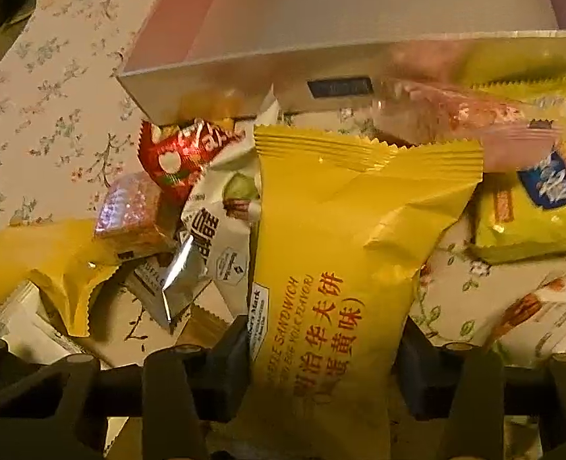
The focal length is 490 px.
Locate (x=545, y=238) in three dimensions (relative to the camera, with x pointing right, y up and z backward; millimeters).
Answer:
(99, -4, -166)

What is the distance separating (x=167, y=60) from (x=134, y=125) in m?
0.049

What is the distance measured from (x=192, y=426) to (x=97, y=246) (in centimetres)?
18.4

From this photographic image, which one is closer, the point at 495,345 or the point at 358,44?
the point at 495,345

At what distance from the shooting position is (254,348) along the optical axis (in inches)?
5.01

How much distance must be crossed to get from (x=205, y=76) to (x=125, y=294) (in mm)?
123

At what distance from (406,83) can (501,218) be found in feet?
0.253

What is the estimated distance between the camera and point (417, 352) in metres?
0.105

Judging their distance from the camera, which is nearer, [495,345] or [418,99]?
[495,345]

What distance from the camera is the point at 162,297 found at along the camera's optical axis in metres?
0.226

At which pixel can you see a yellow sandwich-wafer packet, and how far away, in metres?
[352,253], 0.118 metres

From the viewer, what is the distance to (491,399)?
0.072m

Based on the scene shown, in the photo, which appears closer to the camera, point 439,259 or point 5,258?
point 439,259

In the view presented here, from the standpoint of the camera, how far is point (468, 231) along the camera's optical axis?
199mm

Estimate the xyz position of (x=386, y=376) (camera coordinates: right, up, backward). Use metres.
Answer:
(0.026, -0.037, -0.119)

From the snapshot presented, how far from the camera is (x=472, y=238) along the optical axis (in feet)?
0.616

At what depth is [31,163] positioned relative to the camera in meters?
0.345

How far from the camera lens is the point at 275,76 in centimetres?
24.0
